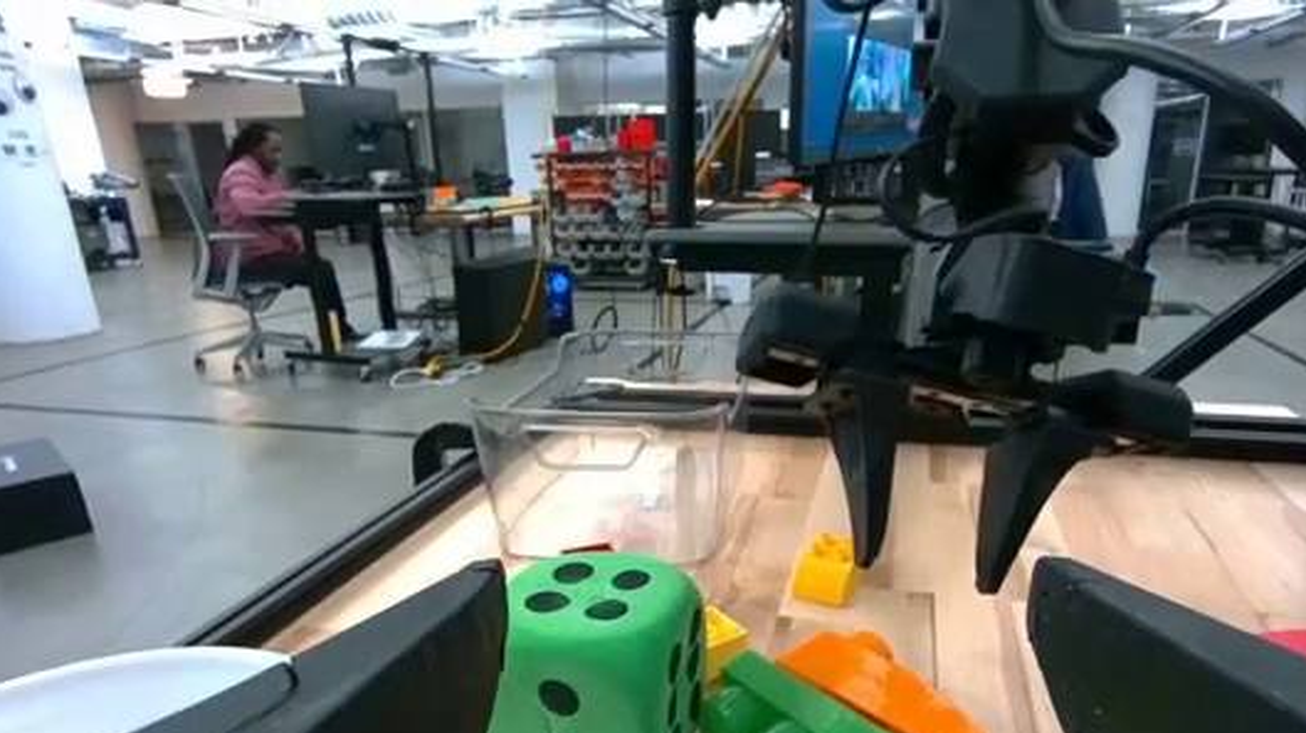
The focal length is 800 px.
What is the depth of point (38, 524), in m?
2.460
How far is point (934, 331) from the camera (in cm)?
32.1
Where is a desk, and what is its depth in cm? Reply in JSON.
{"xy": [346, 196], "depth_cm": 364.2}
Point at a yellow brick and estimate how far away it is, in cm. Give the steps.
Pixel: (825, 573)
Edges: (799, 561), (858, 578)
Apparent span = sqrt((858 - 799)**2 + (578 - 561)**2) = 61 px
Physical span ~ 3.6 cm
Distance from the camera = focal length * physical span / apparent span = 800 * 3.6 / 61 = 47.2 cm
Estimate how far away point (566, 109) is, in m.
4.911
